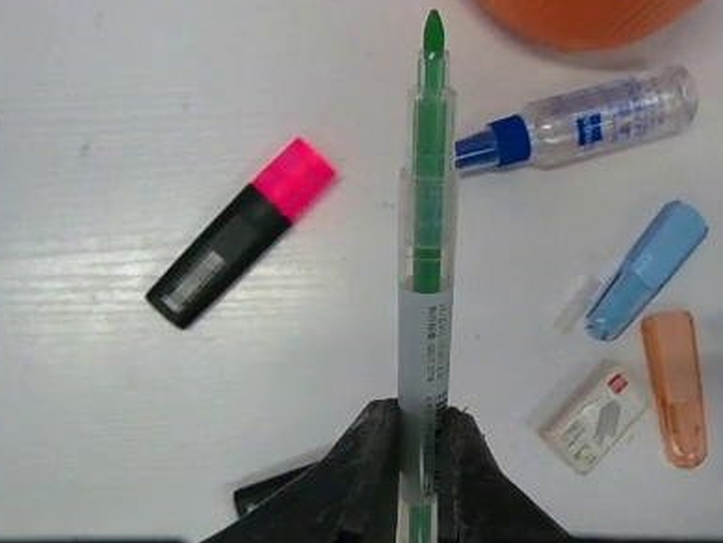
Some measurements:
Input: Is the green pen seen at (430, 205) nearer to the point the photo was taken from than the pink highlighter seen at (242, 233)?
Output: yes
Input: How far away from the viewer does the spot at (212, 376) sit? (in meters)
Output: roughly 0.358 m
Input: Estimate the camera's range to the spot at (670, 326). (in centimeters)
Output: roughly 36.6 cm
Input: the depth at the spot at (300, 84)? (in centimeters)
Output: roughly 37.2 cm
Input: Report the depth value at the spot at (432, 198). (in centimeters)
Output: roughly 12.4 cm
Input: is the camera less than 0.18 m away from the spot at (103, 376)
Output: no
